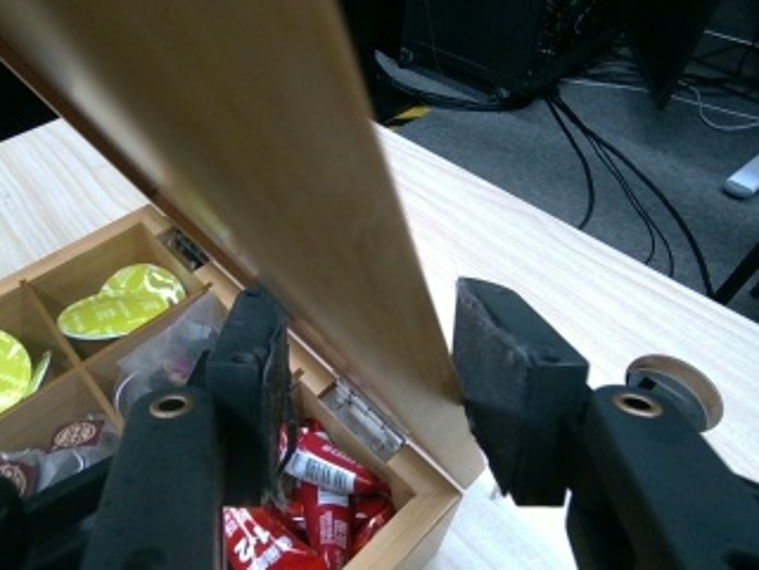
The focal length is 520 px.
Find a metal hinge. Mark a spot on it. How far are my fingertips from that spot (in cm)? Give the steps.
Where the fingertips would meet: at (367, 314), depth ≈ 11.2 cm
Metal hinge: at (354, 409), depth ≈ 21.0 cm
Forward = object depth - fingertip depth = 21.0 - 11.2 = 9.8 cm
Right of the fingertips ≈ 0.3 cm
Down from the fingertips ≈ 4.5 cm
Distance = √(forward² + right² + down²) = √(9.8² + 0.3² + 4.5²) = 10.8 cm
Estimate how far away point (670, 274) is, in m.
1.198
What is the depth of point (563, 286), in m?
0.348
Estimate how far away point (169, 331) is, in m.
0.237
